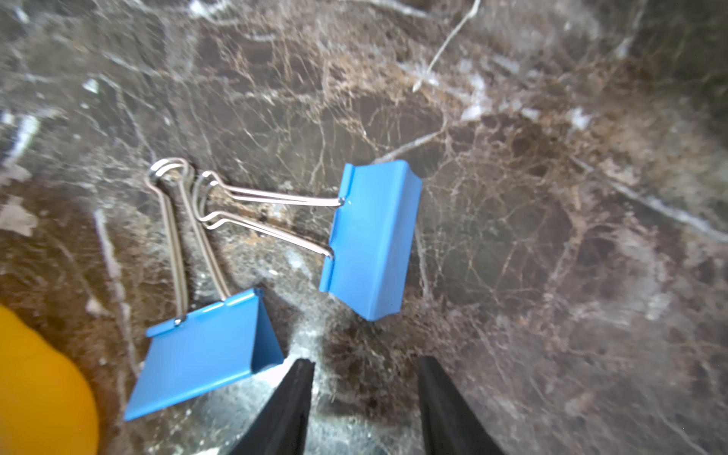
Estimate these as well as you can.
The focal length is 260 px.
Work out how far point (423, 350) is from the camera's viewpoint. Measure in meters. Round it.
0.11 m
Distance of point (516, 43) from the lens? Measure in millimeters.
110 mm
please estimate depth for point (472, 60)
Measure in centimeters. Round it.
11 cm
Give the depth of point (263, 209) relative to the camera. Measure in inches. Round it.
5 in
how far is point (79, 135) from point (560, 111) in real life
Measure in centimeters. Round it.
22 cm
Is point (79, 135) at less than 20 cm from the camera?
yes
